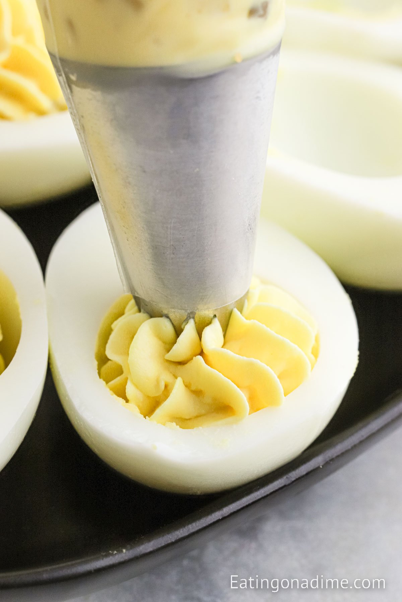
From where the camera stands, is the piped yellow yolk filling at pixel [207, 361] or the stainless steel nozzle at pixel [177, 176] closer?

stainless steel nozzle

